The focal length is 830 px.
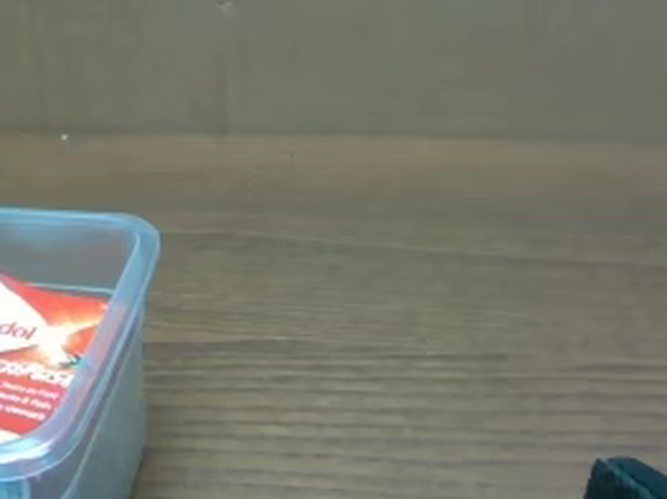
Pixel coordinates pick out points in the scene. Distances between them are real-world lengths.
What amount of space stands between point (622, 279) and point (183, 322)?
0.765 ft

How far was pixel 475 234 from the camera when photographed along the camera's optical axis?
19.97 inches

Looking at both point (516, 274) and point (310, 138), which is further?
point (310, 138)

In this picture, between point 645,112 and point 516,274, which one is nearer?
point 516,274

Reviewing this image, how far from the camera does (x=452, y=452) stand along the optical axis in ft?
1.165

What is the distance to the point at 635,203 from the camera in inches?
21.53

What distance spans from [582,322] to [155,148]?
1.074 feet

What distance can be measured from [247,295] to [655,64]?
34.8 centimetres

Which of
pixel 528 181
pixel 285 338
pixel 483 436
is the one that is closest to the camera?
pixel 483 436

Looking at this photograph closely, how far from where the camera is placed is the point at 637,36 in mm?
602

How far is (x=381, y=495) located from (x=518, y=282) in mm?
173

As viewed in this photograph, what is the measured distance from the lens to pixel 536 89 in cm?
62.1

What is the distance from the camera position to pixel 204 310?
43.3 cm

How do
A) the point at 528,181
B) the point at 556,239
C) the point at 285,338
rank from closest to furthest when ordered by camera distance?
the point at 285,338 < the point at 556,239 < the point at 528,181

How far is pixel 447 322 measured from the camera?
431mm

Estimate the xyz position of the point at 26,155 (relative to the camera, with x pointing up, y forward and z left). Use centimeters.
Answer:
(7.1, 59.3, 23.3)

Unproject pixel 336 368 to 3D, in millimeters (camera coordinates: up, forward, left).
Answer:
(-55, 397, 1)

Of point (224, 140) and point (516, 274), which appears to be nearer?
point (516, 274)

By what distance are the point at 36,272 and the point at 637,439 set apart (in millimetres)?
255

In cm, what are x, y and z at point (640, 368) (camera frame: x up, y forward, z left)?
(-5.3, 40.7, -13.5)

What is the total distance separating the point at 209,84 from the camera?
0.622m

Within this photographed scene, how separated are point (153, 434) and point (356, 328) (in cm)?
12.1

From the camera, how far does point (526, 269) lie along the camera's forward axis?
0.476m
